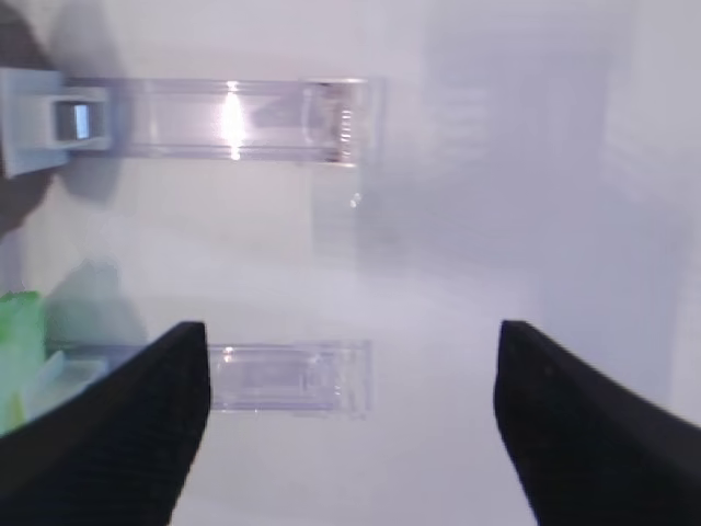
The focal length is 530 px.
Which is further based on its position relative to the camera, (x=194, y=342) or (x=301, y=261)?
(x=301, y=261)

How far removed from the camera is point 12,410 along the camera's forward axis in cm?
19.9

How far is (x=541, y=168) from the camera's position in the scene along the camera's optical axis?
23.7cm

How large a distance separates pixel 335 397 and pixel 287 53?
164 mm

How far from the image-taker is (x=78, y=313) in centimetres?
26.2

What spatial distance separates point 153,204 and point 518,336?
0.627 ft

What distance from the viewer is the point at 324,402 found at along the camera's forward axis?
0.883 feet

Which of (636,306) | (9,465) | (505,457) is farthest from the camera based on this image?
(505,457)

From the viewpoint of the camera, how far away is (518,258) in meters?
0.247

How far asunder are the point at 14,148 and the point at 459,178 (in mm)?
174

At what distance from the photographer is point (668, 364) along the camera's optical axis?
258mm

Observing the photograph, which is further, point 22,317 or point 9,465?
point 22,317

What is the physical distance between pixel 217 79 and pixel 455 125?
10.5 cm

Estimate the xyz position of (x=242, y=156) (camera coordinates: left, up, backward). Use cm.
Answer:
(5.0, 4.0, -24.0)

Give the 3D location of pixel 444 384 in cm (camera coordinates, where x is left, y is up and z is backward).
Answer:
(-4.5, -6.8, -26.5)

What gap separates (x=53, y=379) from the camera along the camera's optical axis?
0.230 meters

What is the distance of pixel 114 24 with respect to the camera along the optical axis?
0.228 m
